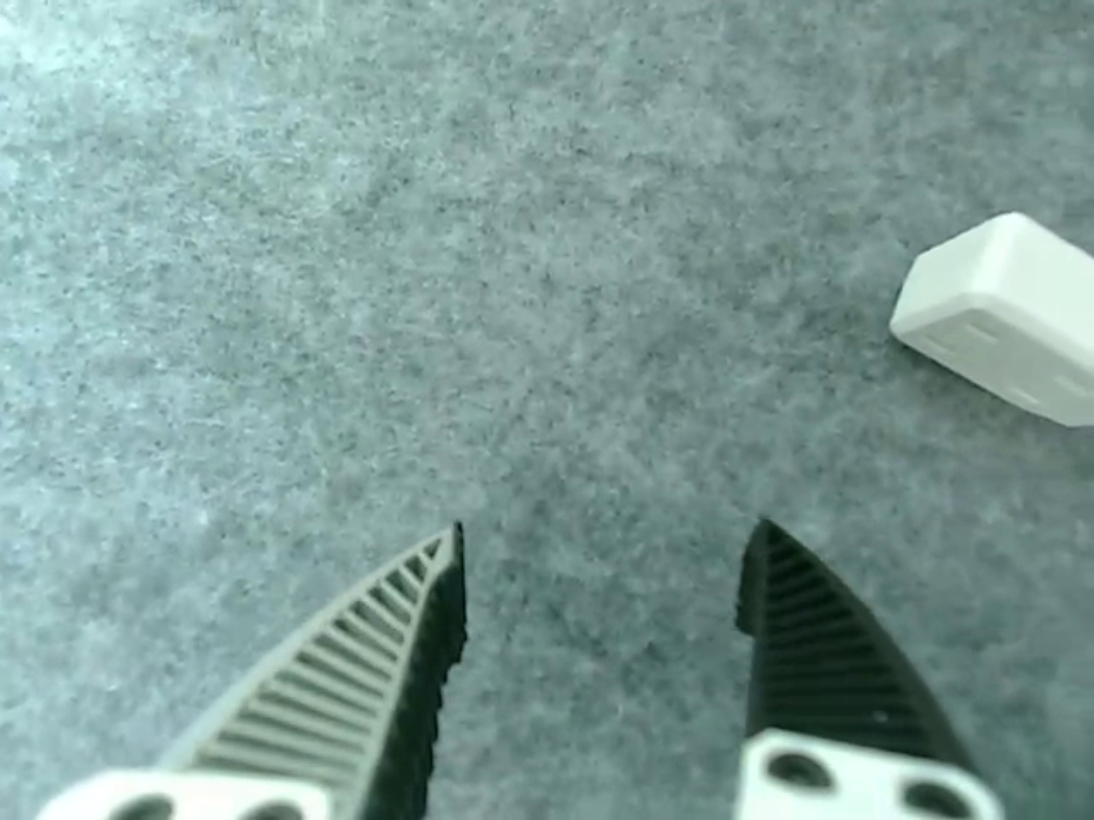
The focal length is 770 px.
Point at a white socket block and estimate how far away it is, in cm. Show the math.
Position in the image: (1011, 315)
Opposite edges: (979, 386), (1060, 238)
Size in the image = √((1060 - 979)² + (386 - 238)²) = 169 px
Real size ≈ 3.4 cm
Depth = focal length × real size / size in the image = 770 × 3.4 / 169 = 15.5 cm
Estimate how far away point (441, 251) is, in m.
0.169
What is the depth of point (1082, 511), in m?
0.169
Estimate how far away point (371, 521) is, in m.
0.159
